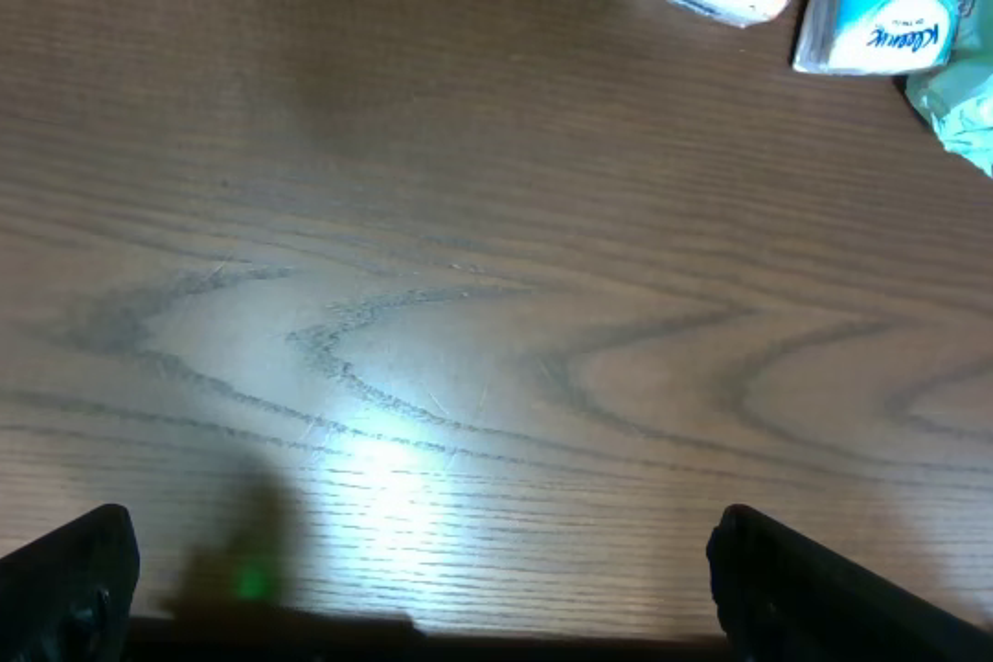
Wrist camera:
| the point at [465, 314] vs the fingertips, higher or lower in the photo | higher |
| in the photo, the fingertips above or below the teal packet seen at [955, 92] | below |
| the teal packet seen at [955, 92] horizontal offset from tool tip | right 21 cm |
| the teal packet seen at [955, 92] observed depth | 23 cm |
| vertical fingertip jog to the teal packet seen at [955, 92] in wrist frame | up 5 cm |
